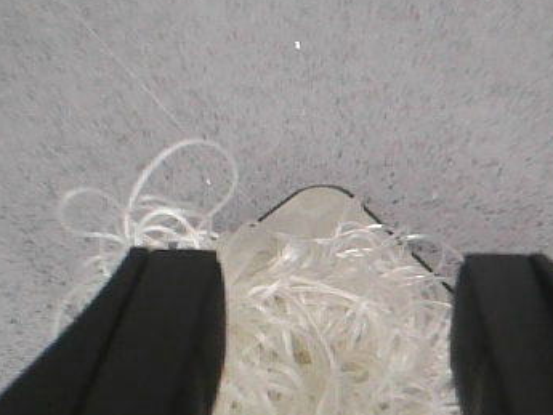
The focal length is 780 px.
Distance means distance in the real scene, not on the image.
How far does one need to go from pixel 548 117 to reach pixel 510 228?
3.14 inches

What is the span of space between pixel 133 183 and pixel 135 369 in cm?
35.1

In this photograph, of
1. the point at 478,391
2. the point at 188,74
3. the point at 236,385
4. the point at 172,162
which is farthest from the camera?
the point at 188,74

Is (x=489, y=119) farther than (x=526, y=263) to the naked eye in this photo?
Yes

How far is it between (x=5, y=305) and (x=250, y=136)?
0.15m

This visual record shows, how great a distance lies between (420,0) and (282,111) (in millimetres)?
127

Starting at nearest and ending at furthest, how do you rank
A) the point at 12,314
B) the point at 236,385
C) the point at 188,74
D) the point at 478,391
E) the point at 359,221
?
the point at 478,391, the point at 236,385, the point at 359,221, the point at 12,314, the point at 188,74

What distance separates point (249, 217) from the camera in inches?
16.47

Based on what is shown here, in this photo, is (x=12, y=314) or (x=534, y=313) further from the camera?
(x=12, y=314)

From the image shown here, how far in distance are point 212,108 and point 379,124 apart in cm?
9.8

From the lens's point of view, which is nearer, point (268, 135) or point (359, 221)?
point (359, 221)

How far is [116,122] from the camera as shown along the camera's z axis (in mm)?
457

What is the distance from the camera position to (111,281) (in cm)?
10.7

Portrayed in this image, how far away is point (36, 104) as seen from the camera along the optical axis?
0.47 m

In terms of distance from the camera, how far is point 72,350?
0.09 meters

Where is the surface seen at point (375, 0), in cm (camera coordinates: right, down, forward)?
(6.4, -13.4, 49.8)

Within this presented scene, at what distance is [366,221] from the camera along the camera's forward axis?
1.213ft

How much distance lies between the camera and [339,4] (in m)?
0.50

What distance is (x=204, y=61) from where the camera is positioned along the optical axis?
0.48 meters

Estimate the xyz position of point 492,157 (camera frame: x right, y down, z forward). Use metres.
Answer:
(0.120, -0.027, 0.428)

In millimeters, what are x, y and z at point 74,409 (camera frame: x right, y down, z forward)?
(-20, 20, 82)

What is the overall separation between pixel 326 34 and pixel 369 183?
0.375 ft

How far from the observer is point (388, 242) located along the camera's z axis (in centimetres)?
36.3
